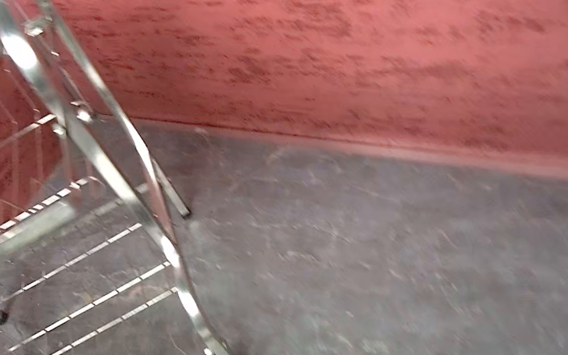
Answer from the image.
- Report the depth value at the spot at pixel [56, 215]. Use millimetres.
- 222 millimetres, roughly.
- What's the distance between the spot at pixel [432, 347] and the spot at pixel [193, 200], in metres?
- 0.356 metres
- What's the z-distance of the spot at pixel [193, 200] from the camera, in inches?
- 24.8 inches, roughly.
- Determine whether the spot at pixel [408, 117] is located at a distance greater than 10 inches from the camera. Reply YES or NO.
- YES
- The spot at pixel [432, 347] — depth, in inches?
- I'd say 18.2 inches.
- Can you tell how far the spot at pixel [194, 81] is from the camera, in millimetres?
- Estimated at 657 millimetres.
